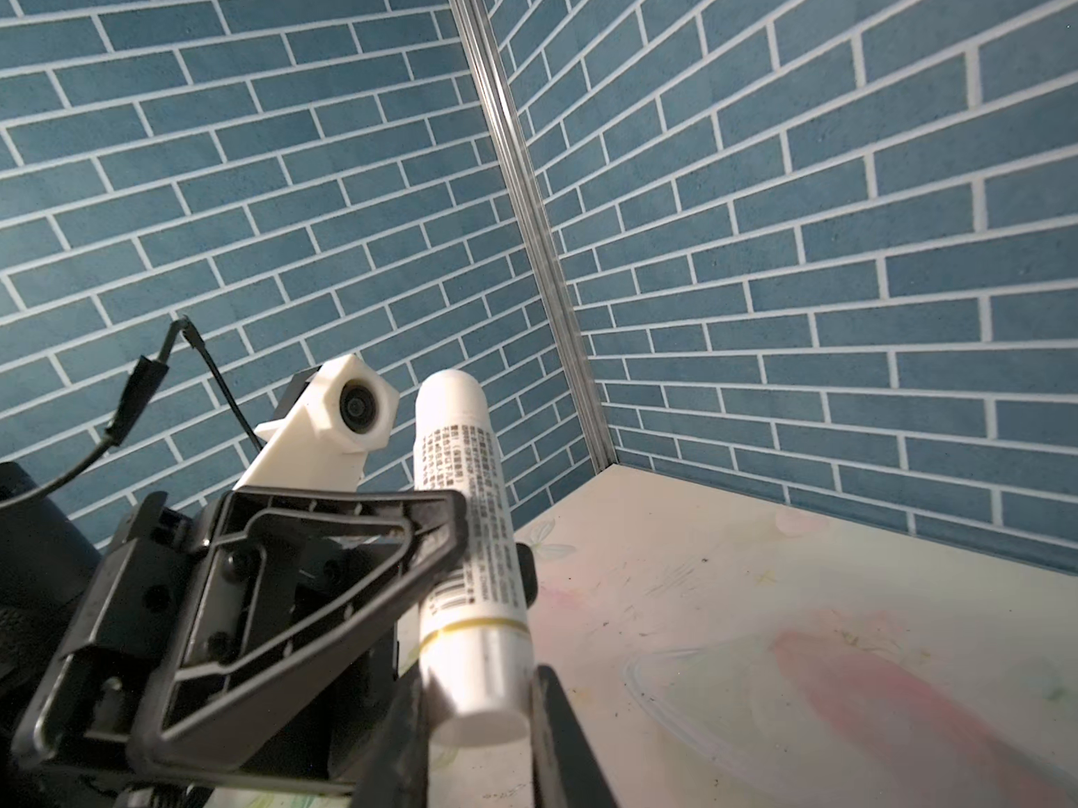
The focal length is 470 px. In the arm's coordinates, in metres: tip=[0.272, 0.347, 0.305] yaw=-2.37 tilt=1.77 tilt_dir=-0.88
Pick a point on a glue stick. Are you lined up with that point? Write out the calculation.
Glue stick: at (481, 560)
Going straight down, the gripper lands at: (469, 693)
Error right in the picture ≈ 0.009 m
Error up in the picture ≈ 0.018 m
Picture right, in the arm's axes = (cos(yaw), sin(yaw)) = (cos(-2.37), sin(-2.37)) = (-0.717, -0.697)
Picture up, in the arm's axes = (-sin(yaw), cos(yaw)) = (0.697, -0.717)
Move = error right * picture right + error up * picture up = 0.009 * (-0.717, -0.697) + 0.018 * (0.697, -0.717) = (0.006, -0.019) m
Target = tip + move = (0.272, 0.347) + (0.006, -0.019) = (0.278, 0.328) m
Length of the move = sqrt(0.006^2 + (-0.019)^2) = 0.01992 m
Lined up (within 0.02 m)? 0.01992 < 0.02, so yes
